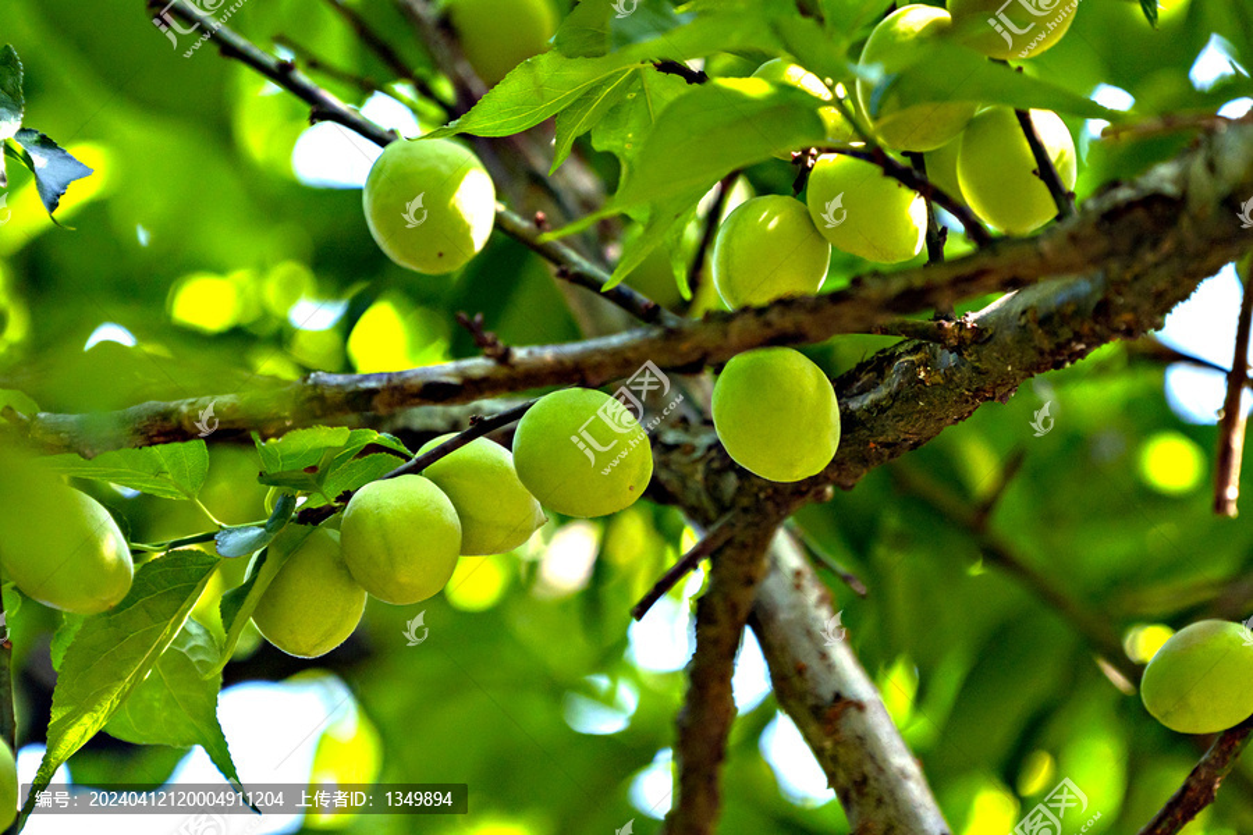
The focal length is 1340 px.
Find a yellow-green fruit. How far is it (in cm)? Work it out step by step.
Pixel: (582, 452)
Endpoints: (518, 422), (648, 484)
Size in the image = sqrt((648 - 518)**2 + (484 - 422)**2) = 144 px
Real size ~ 3.6 cm
Distance = focal length * real size / size in the image = 1340 * 3.6 / 144 = 33.5 cm
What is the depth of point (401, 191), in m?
0.375
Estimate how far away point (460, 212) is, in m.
0.378
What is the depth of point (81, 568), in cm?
32.5
